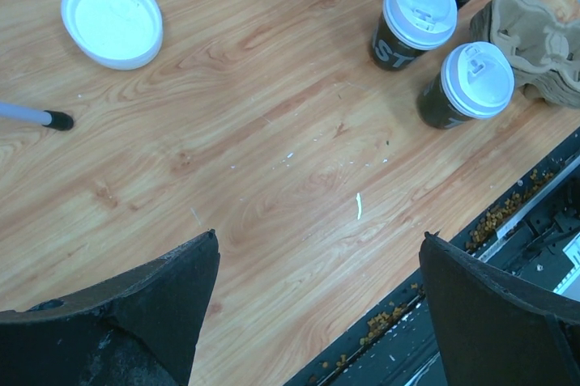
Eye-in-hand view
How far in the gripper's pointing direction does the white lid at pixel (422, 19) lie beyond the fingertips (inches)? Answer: 12.4
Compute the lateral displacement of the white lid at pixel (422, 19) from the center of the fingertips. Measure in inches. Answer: right by 4.4
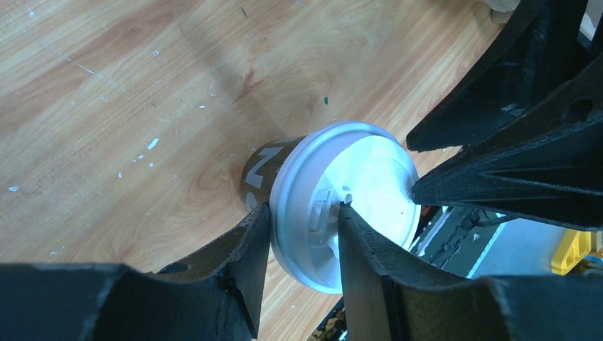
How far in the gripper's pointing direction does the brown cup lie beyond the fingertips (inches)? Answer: 2.0
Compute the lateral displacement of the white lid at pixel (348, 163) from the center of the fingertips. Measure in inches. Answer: right by 0.8
